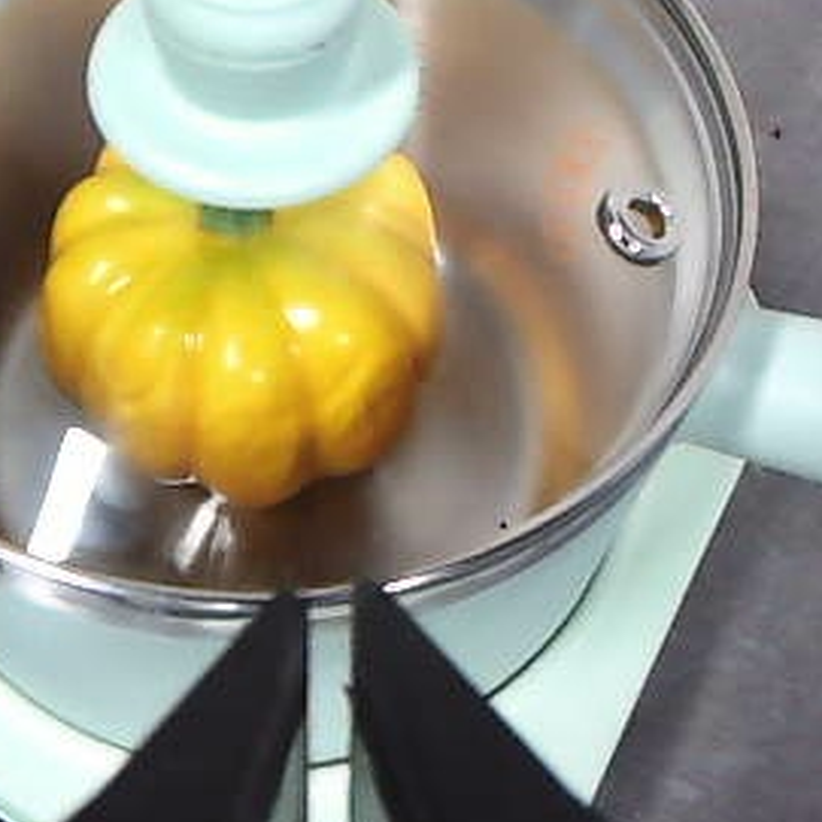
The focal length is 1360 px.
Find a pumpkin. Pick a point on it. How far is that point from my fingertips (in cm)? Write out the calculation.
Where the fingertips would meet: at (335, 633), depth ≈ 12.3 cm
Pumpkin: at (250, 347), depth ≈ 24.8 cm
Ahead = object depth − fingertip depth = 24.8 − 12.3 = 12.5 cm
Right of the fingertips ≈ -1.5 cm
Down from the fingertips ≈ -2.2 cm
Distance = √(ahead² + right² + down²) = √(12.5² + (-1.5)² + (-2.2)²) = 12.8 cm
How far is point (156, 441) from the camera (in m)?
0.258
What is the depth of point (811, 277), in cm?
38.1
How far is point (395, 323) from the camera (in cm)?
25.6
